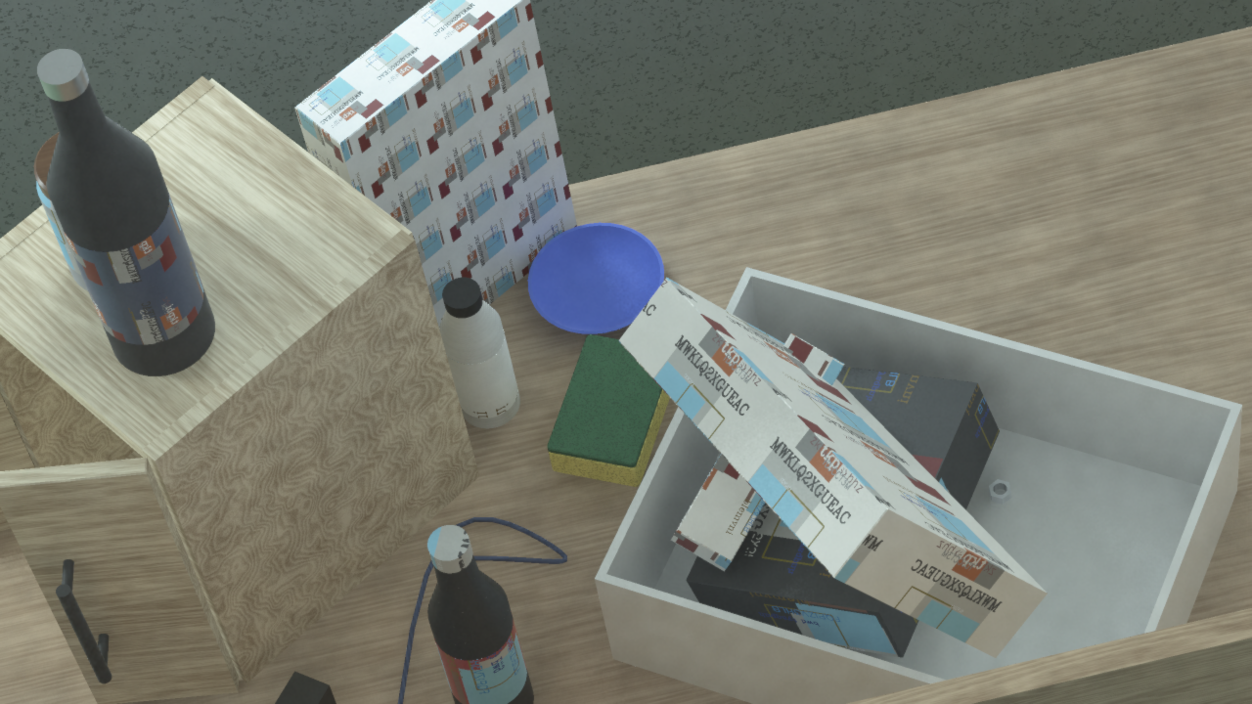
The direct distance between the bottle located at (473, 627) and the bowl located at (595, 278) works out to 0.4 metres.
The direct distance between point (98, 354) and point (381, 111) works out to 0.3 metres.
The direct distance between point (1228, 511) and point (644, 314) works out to 0.5 metres.
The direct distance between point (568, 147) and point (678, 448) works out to 0.7 metres.
